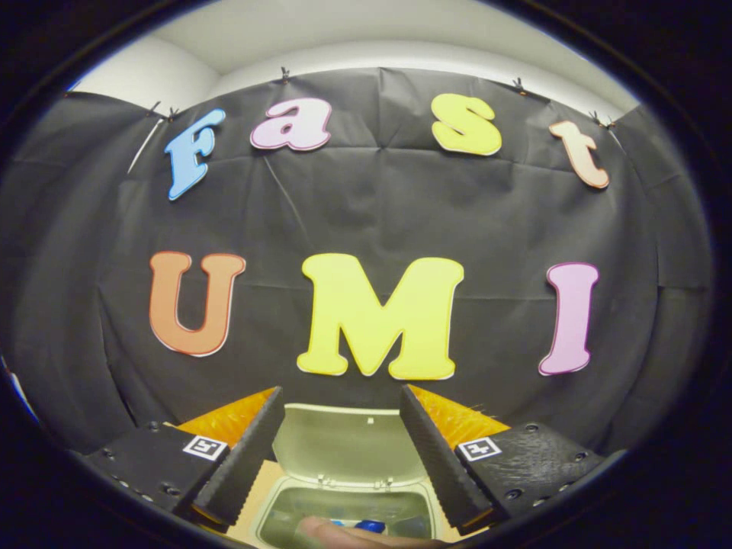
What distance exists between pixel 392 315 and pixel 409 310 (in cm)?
3.6

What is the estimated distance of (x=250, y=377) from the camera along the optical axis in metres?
0.485

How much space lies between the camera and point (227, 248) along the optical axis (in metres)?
0.518

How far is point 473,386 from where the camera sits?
17.84 inches

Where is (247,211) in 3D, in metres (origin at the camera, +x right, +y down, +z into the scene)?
(-0.285, -0.177, 0.525)

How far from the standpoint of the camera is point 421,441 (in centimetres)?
9.3

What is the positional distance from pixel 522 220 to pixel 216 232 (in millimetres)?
740

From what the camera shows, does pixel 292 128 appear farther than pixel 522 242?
Yes

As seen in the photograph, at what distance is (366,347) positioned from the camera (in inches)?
19.28

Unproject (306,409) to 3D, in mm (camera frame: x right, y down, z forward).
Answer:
(-48, 129, 171)

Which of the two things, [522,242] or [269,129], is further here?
[269,129]

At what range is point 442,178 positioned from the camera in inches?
19.76

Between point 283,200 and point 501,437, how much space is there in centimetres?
58.9

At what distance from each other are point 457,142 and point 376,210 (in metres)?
0.296

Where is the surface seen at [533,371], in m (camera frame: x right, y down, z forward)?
(0.393, 0.246, 0.421)

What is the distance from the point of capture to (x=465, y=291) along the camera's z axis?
48.3cm

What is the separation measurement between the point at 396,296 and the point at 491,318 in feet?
0.711

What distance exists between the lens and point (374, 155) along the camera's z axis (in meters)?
0.517

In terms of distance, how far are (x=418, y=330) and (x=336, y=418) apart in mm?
341

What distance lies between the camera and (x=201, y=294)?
0.501 metres

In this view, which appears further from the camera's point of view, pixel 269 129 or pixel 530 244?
pixel 269 129
